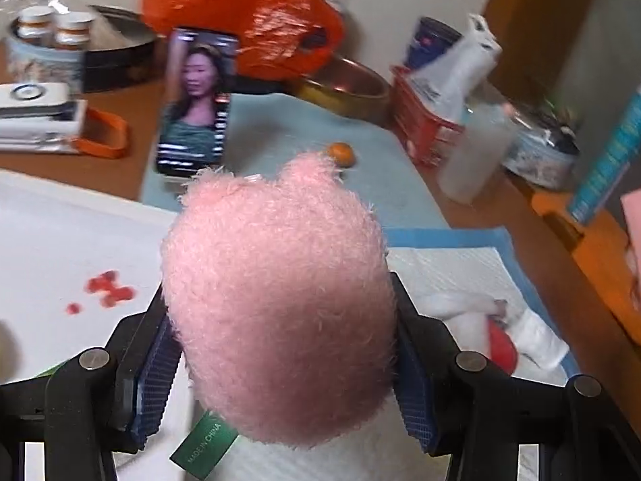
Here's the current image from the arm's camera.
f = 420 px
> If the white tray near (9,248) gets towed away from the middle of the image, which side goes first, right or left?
left
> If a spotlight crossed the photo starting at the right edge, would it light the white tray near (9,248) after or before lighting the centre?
after
